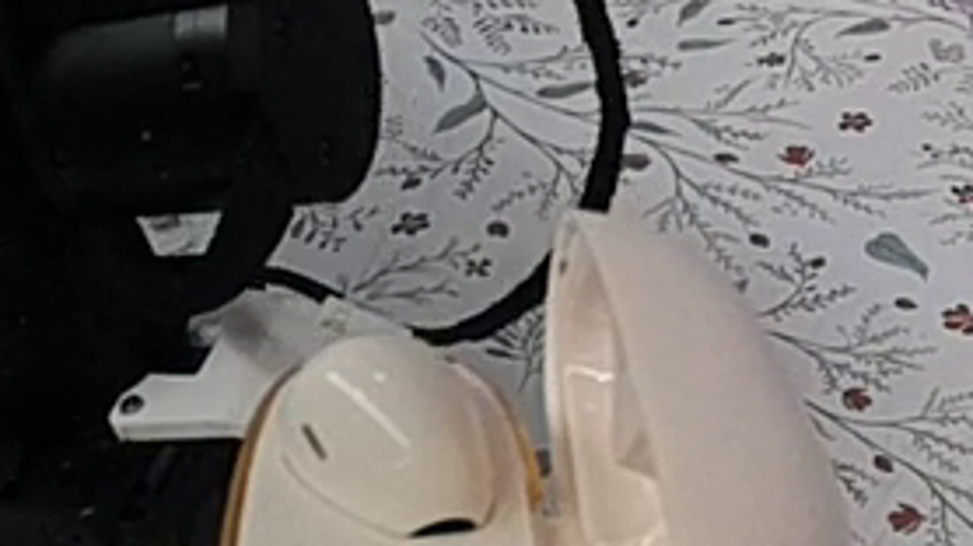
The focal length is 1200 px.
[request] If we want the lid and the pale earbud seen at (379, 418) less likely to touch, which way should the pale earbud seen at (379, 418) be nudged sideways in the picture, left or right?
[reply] left
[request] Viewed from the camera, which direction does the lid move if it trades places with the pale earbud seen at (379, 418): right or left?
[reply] left
